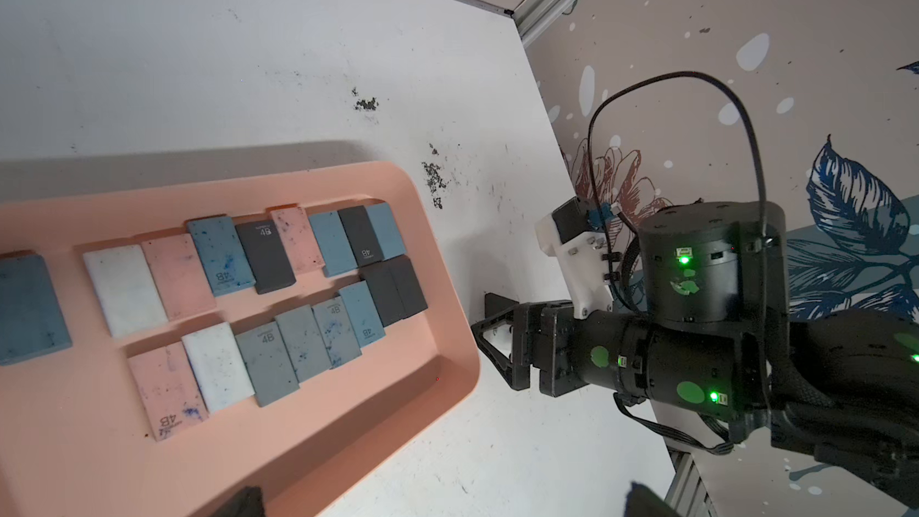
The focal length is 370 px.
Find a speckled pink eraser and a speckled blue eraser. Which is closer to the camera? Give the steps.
Speckled pink eraser: at (291, 218), depth: about 26.6 cm
Speckled blue eraser: at (218, 246), depth: about 23.1 cm
Depths: 23.1 < 26.6
Closer: speckled blue eraser
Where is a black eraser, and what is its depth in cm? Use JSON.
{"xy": [353, 215], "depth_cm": 29.7}
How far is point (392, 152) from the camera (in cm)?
35.4
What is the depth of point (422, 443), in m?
0.306
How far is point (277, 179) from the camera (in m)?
0.238
